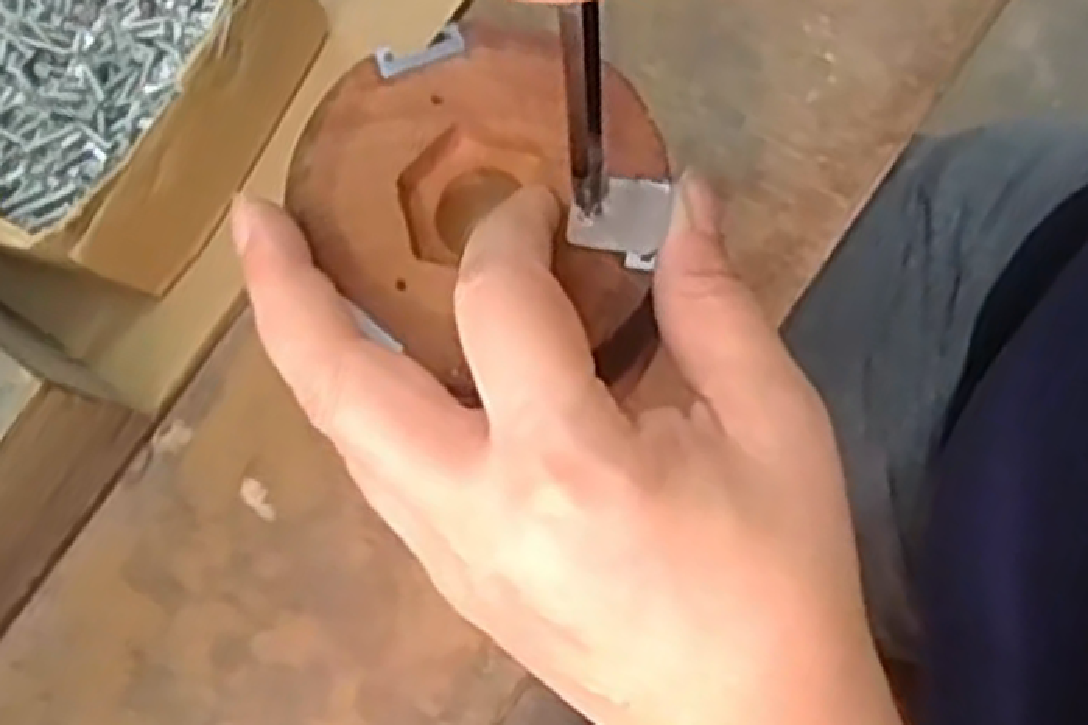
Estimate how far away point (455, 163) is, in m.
0.240
